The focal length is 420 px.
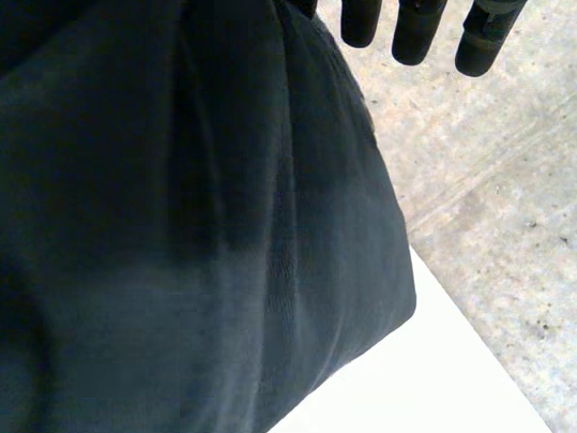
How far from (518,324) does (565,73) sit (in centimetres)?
35.2

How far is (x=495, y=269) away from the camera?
1.966 feet

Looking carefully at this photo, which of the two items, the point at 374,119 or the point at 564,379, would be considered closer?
the point at 564,379

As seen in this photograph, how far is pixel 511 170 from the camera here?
1.981ft

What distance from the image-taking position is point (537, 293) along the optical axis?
0.57 metres

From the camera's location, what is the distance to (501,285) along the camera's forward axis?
0.59 meters

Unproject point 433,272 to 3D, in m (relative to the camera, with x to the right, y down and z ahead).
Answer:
(0.217, 0.084, 0.639)

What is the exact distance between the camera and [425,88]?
0.68 meters

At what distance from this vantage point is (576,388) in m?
0.54

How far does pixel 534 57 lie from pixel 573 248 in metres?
0.28

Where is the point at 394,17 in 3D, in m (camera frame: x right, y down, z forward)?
(0.183, -0.343, 0.719)

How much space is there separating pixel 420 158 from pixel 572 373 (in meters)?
0.35

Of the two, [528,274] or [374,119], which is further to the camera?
[374,119]

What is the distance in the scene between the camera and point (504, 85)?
2.038 feet

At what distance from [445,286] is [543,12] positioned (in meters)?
0.42

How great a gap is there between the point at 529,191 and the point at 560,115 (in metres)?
0.11

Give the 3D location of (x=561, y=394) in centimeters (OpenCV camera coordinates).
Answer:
(34.8, 22.7, 54.6)

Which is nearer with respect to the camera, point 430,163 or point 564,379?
point 564,379

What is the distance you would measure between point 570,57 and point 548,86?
0.152 feet

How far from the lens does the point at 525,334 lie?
0.57 meters

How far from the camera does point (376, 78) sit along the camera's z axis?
0.72 meters
